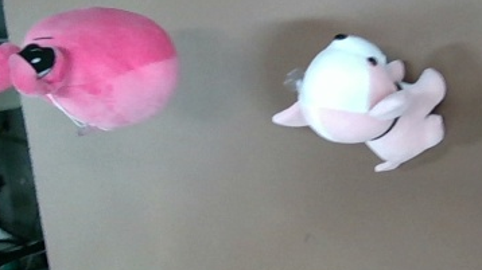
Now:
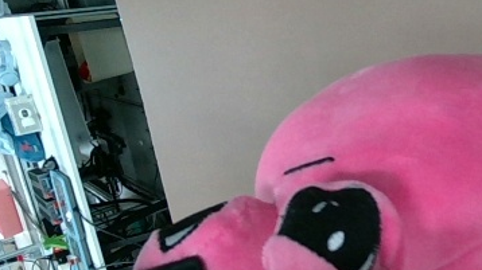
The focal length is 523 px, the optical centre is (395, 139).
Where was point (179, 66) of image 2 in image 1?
hidden
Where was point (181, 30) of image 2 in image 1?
hidden
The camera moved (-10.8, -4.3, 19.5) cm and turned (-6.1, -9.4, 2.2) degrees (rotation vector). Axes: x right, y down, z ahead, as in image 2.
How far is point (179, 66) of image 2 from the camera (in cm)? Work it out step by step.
Match in image 1: hidden, so can't triangulate
Depth ≈ 114.0 cm
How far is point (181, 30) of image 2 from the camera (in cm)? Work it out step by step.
Match in image 1: hidden, so can't triangulate
Depth ≈ 108.4 cm
